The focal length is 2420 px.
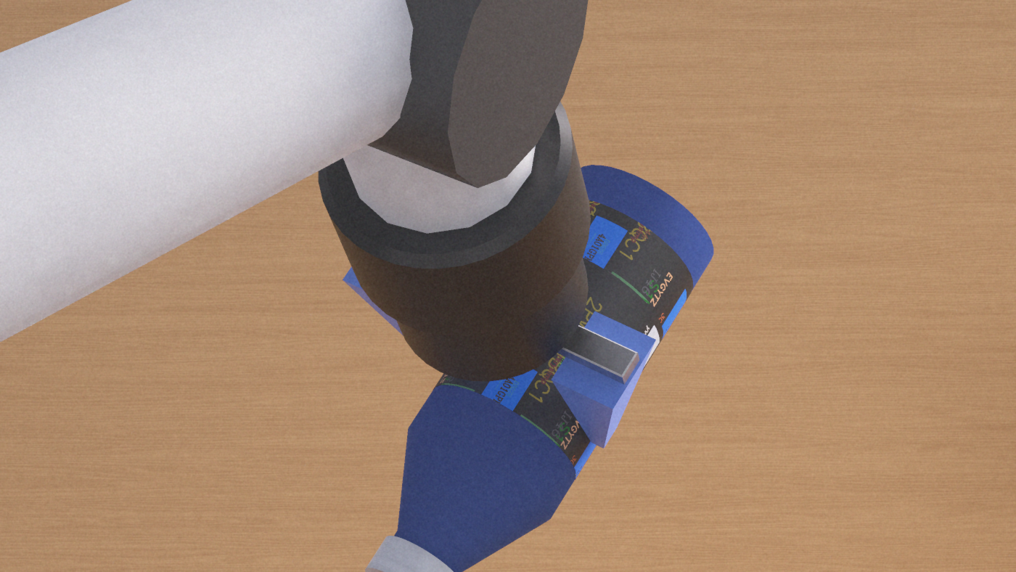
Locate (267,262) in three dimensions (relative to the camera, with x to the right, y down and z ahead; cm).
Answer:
(-25.7, -2.5, 258.6)

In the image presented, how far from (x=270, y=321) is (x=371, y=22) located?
194.9 cm

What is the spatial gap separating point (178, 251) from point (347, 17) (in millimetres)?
2047

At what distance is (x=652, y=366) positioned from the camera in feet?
8.101

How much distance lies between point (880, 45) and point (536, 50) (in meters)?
2.291

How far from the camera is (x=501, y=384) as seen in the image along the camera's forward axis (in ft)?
2.657

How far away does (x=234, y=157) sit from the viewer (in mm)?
539

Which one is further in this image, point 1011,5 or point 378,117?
point 1011,5

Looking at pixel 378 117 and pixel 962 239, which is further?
pixel 962 239

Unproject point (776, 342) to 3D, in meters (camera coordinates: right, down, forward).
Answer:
(0.277, 0.058, 2.495)

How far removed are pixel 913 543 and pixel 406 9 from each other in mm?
1775

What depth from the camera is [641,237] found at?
0.833 m

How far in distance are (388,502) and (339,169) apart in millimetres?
1652

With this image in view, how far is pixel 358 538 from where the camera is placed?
2298 millimetres

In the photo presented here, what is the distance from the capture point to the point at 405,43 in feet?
1.944

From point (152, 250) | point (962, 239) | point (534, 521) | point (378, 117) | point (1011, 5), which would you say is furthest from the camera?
point (1011, 5)

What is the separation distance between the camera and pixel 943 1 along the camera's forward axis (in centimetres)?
293.1

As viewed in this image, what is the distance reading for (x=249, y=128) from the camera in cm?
54.2

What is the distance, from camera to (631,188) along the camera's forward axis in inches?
33.02

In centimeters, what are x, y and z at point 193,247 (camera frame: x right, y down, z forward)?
(-33.8, -4.1, 260.3)

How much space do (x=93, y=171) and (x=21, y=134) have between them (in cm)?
1.8

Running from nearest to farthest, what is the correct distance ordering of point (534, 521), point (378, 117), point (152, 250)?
point (152, 250), point (378, 117), point (534, 521)

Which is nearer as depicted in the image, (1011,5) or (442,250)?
(442,250)
